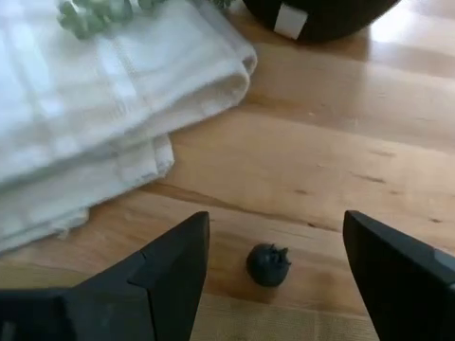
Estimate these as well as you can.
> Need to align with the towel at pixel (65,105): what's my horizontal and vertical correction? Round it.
8 cm to the left, 4 cm up
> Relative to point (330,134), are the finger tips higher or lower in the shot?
lower
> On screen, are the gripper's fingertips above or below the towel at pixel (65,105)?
below
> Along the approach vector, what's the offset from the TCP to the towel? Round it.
about 2 cm
